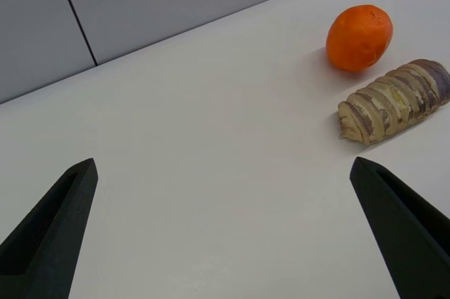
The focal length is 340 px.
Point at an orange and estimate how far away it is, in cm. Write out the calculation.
Location: (362, 28)
Endpoints: (332, 25), (385, 51)
Span in pixels = √((385 - 332)² + (51 - 25)²) = 59 px
True span ≈ 7.1 cm
Depth = focal length × true span / span in pixels = 340 × 7.1 / 59 = 40.9 cm
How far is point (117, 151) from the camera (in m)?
0.42
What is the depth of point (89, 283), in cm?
35.4
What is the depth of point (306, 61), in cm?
46.7
